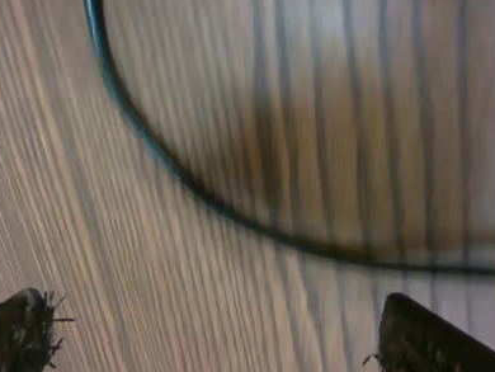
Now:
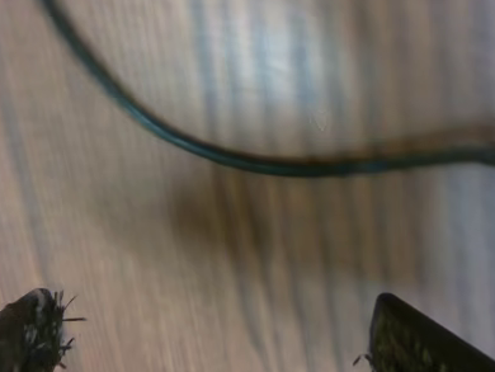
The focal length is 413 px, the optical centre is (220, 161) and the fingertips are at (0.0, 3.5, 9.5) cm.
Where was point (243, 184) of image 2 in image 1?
[304, 264]
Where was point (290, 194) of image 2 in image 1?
[349, 278]
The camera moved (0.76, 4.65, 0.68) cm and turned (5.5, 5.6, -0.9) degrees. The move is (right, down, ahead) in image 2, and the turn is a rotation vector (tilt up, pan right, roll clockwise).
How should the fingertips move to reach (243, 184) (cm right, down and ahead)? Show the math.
Match in image 1: (304, 264)
Lens distortion: small
Without the rotation = (304, 264) rotated by (-5.5, -5.6, 0.9) degrees = (262, 306)
Parallax in y = 306 − 184 = 122 px
Pixels from centre = 306 − 161 = 145 px
Depth = (focal length × move down − pixels from centre × move ahead) ÷ parallax = (413 × 4.65 − 145 × 0.68) ÷ 122 = (1920.45 − 98.6) ÷ 122 = 1821.85 ÷ 122 = 14.9 cm
Right of the camera = (x − centre x) × depth ÷ focal length = (243 − 220) × 14.9 ÷ 413 = 0.8 cm
Down from the camera = (y − centre y) × depth ÷ focal length = (184 − 161) × 14.9 ÷ 413 = 0.8 cm
Offset = (right, down, depth) − fingertips = (0.8, 0.8, 14.9) − (0.0, 3.5, 9.5) = (0.8, -2.7, 5.4) cm
Between the fingers? no
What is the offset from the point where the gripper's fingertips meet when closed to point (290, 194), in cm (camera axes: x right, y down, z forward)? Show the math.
Match in image 1: (349, 278)
Lens distortion: small
Without the rotation = (349, 278) rotated by (-5.5, -5.6, 0.9) degrees = (307, 320)
Parallax in y = 320 − 194 = 126 px
Pixels from centre = 320 − 161 = 159 px
Depth = (focal length × move down − pixels from centre × move ahead) ÷ parallax = (413 × 4.65 − 159 × 0.68) ÷ 126 = (1920.45 − 108.12) ÷ 126 = 1812.33 ÷ 126 = 14.4 cm
Right of the camera = (x − centre x) × depth ÷ focal length = (290 − 220) × 14.4 ÷ 413 = 2.4 cm
Down from the camera = (y − centre y) × depth ÷ focal length = (194 − 161) × 14.4 ÷ 413 = 1.2 cm
Offset = (right, down, depth) − fingertips = (2.4, 1.2, 14.4) − (0.0, 3.5, 9.5) = (2.4, -2.3, 4.9) cm
Between the fingers? no
